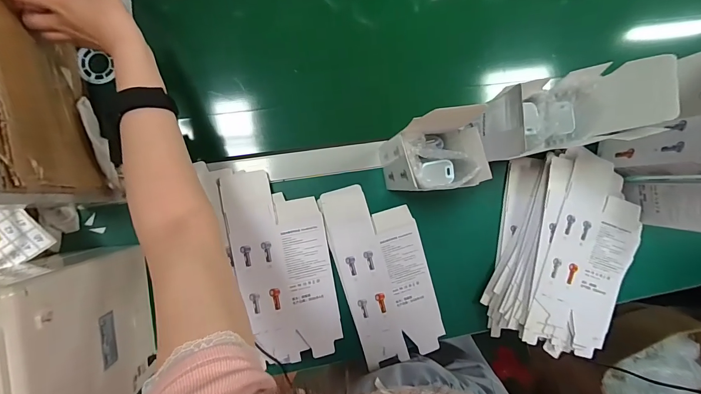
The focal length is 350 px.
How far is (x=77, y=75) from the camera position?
0.48 m

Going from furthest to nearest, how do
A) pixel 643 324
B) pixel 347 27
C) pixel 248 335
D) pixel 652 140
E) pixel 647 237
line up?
pixel 643 324
pixel 647 237
pixel 347 27
pixel 652 140
pixel 248 335

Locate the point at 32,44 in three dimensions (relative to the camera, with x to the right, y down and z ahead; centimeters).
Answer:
(-35.7, -17.1, 38.9)

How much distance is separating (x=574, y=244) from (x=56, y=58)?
77.0 centimetres

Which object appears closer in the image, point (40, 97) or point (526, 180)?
point (40, 97)

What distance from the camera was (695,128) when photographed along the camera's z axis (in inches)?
17.87

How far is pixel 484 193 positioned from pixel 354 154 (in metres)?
0.23

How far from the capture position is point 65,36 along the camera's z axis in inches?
15.38

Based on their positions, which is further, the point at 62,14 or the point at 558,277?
the point at 558,277

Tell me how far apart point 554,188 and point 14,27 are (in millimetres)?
715

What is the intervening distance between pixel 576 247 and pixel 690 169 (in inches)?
7.61

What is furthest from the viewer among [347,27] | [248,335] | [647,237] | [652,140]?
[647,237]

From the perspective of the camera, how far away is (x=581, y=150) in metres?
0.55

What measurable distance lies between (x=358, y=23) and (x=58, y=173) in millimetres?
590

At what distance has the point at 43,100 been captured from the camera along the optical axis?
393 mm

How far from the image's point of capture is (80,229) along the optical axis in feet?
1.62

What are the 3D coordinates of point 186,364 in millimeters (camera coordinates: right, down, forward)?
(-102, 104, 217)

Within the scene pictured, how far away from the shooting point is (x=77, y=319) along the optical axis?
344 mm

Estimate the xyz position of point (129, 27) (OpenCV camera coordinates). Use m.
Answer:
(-0.240, -0.184, 0.376)

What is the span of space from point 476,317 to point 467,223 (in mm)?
154

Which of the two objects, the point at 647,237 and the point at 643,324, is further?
the point at 643,324

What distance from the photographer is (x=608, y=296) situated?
55.5cm

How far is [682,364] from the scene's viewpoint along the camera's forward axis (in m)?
1.11
